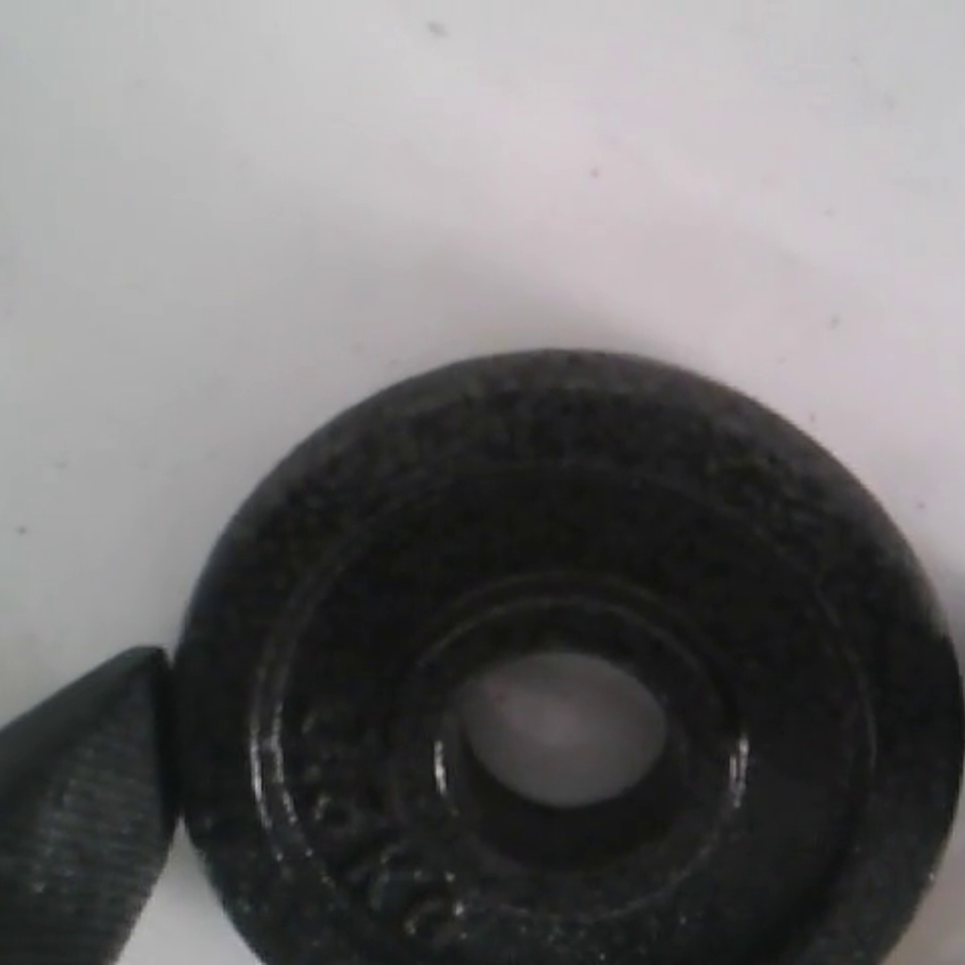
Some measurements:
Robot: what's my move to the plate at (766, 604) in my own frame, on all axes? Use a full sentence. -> The hand-frame displacement from the fingertips to the plate at (766, 604) is 1.8 centimeters right, 1.8 centimeters up and 0.8 centimeters back.
